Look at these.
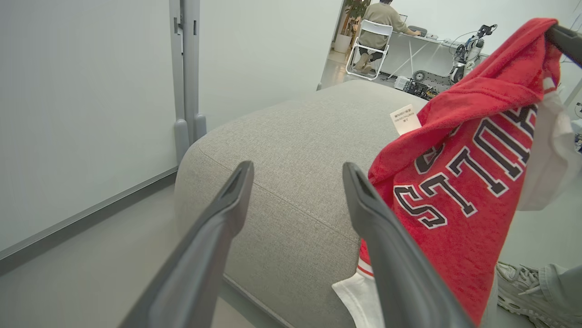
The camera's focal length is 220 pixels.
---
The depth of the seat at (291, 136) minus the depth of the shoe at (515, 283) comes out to -19.4 centimeters.
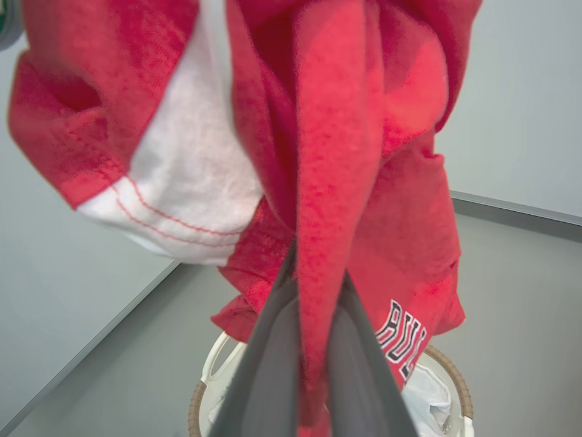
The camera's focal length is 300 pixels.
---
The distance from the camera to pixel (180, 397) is 51.6 centimeters.
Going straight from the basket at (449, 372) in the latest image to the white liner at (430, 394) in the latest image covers 4.3 centimeters.
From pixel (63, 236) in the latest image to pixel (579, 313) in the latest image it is 85.6 centimeters.
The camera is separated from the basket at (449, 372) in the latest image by 31.9 centimeters.
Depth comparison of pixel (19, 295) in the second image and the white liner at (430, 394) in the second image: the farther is pixel (19, 295) in the second image.
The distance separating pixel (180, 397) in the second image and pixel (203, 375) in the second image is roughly 18.7 centimeters.
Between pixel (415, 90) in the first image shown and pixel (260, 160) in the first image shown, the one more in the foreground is pixel (260, 160) in the first image shown.
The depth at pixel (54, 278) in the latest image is 47.7 centimeters.
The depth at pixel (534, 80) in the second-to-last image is 17.0 centimeters.
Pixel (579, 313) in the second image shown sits 46.5 centimeters from the camera.
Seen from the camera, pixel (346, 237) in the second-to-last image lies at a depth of 29.5 centimeters.
